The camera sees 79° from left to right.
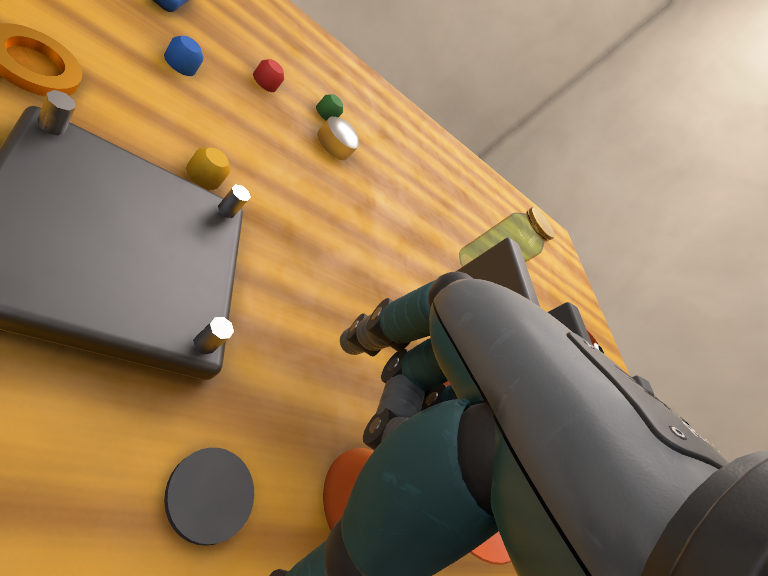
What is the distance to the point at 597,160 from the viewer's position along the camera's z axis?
7.429 ft

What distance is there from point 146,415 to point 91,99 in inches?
8.97

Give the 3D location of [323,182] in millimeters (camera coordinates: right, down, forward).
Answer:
(-62, -108, 476)

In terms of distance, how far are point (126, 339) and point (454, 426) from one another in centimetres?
20.8

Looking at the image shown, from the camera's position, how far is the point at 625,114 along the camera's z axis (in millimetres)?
2239

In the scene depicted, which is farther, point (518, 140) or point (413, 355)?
point (518, 140)

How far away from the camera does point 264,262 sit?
36.3 centimetres

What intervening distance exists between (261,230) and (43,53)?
0.603 ft

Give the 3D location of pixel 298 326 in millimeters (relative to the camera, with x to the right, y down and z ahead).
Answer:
(-65, 29, 354)

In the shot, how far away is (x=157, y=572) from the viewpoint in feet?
0.712

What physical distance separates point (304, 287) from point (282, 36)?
1.215ft

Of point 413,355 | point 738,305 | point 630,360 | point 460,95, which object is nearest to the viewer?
point 413,355

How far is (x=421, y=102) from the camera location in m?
2.598

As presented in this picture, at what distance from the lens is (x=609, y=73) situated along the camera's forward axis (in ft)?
7.877

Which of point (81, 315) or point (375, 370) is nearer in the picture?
point (81, 315)

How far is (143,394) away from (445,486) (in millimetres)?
214

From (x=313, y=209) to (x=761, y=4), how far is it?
2467mm

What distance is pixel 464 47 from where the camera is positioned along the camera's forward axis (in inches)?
93.33

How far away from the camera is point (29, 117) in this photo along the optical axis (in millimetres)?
267

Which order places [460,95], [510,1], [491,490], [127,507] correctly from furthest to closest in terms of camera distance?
[460,95]
[510,1]
[127,507]
[491,490]

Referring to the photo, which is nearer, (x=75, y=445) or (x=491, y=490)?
(x=491, y=490)

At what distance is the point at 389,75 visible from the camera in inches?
96.71

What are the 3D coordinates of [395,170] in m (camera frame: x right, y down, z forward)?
(0.015, -0.153, 0.608)
